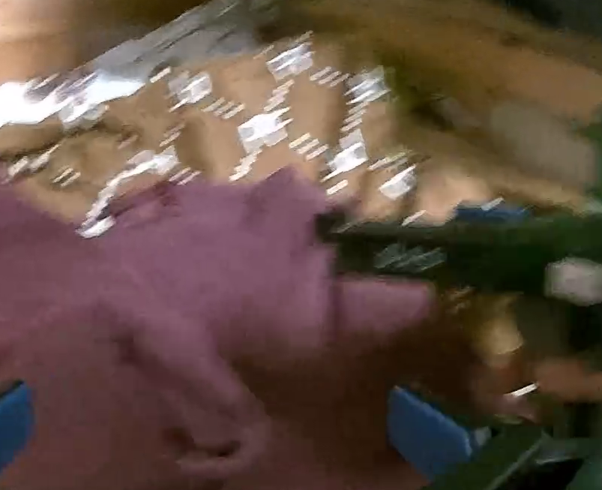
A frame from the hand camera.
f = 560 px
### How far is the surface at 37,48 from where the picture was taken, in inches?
19.4 inches.

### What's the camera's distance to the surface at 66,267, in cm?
29.7 centimeters.

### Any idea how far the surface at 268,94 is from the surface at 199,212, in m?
0.128 meters.

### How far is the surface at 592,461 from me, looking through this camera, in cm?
7.9 centimeters.

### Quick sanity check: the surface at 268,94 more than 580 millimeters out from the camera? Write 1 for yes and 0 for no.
0

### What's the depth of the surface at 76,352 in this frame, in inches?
9.8 inches.

